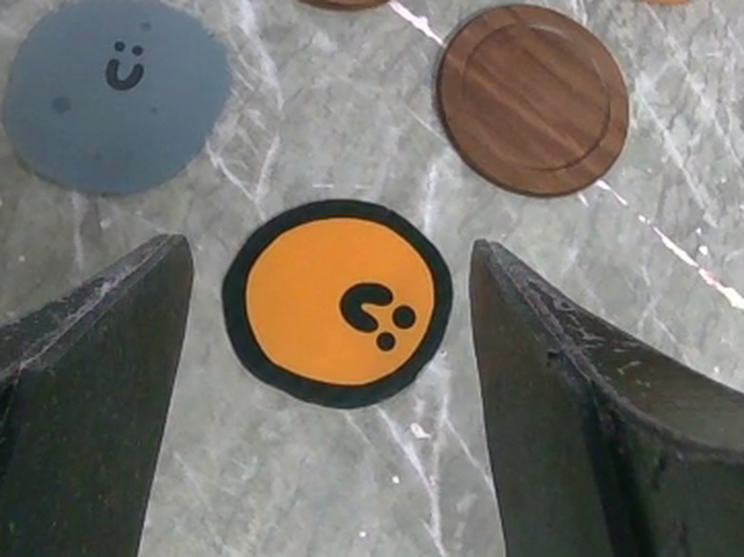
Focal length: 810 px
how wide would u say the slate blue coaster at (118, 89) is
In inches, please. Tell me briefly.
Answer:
About 3.2 inches across.
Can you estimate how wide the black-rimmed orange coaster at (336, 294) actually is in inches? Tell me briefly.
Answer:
3.5 inches wide.
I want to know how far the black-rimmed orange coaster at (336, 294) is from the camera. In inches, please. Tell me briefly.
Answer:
12.6 inches from the camera.
